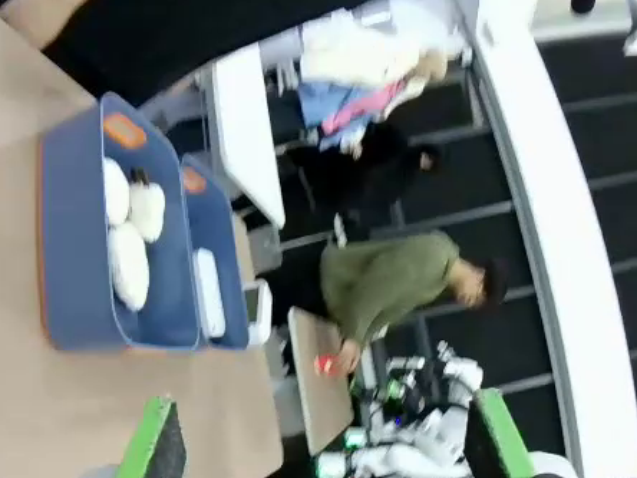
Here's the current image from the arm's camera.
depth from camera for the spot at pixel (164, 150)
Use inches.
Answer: 26.9 in
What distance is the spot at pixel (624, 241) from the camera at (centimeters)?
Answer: 368.1 cm
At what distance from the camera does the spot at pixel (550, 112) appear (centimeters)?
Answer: 396.3 cm
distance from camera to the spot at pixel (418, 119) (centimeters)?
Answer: 429.7 cm
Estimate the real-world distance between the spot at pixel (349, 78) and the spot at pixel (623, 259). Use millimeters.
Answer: 2874 mm
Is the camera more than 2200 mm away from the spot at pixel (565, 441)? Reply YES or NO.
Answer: YES
